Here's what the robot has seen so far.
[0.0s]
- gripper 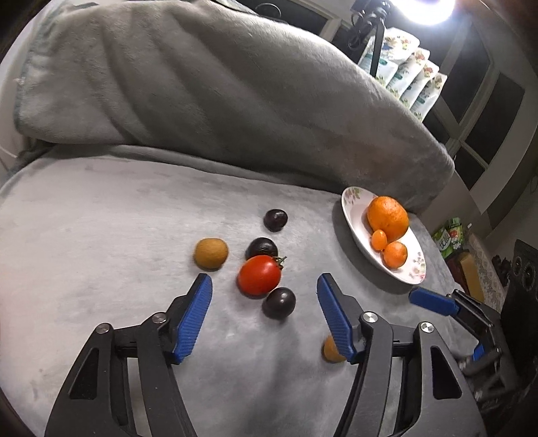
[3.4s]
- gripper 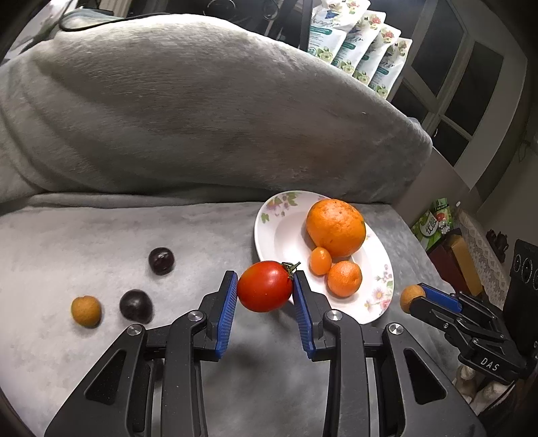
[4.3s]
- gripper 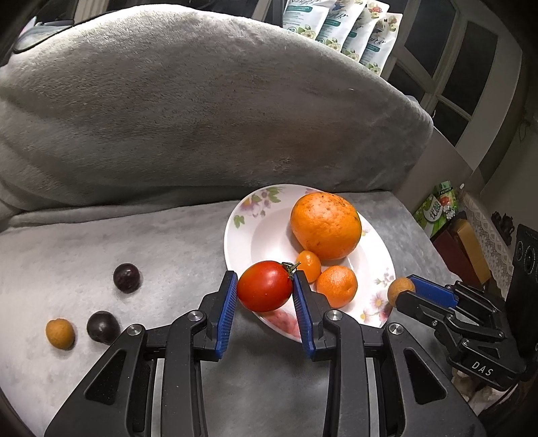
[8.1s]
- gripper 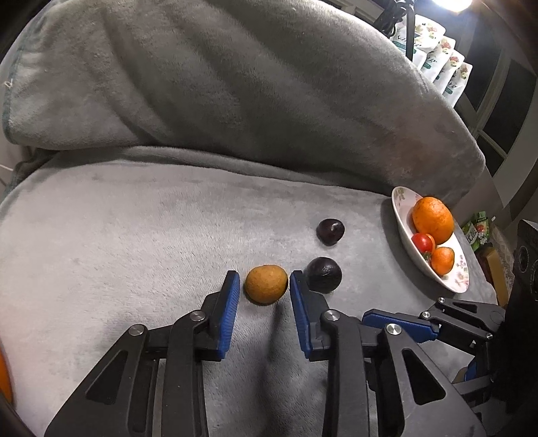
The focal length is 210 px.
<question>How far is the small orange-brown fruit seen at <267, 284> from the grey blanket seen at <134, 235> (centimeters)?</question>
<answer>about 9.9 centimetres</answer>
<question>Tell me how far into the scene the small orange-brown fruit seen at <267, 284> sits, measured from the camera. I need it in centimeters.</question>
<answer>about 12.0 centimetres</answer>
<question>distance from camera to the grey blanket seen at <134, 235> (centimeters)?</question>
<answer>about 12.7 centimetres</answer>
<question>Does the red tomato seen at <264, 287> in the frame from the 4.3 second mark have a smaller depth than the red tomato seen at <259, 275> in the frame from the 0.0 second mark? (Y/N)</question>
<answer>Y</answer>
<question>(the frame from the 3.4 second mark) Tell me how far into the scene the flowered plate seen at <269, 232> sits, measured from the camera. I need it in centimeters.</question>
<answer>about 21.2 centimetres</answer>
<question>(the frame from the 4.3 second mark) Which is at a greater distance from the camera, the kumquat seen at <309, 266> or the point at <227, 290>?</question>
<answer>the kumquat seen at <309, 266></answer>
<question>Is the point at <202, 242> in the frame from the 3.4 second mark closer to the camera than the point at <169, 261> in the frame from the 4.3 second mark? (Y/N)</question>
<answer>N</answer>
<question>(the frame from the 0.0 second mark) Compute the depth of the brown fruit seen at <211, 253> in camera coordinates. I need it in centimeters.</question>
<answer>about 15.1 centimetres</answer>
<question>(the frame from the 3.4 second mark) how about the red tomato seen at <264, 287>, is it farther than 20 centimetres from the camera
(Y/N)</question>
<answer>N</answer>
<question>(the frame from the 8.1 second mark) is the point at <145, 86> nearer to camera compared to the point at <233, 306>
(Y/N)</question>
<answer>N</answer>
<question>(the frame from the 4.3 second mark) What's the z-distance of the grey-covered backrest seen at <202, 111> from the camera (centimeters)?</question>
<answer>about 13.8 centimetres</answer>
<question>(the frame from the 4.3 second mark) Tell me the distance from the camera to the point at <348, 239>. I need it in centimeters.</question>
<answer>about 17.6 centimetres</answer>
